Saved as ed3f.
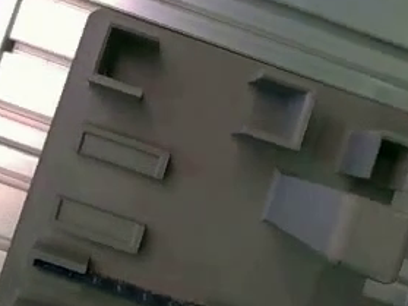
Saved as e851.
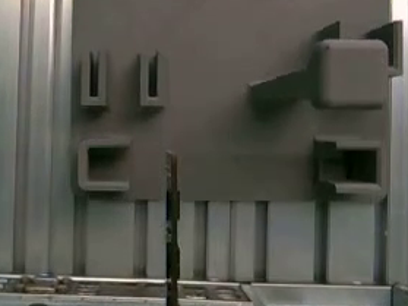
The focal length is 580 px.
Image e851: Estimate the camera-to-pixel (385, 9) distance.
38.9 cm.
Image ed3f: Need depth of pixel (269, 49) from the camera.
37.4 cm.
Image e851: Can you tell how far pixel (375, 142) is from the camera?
35.3 cm.
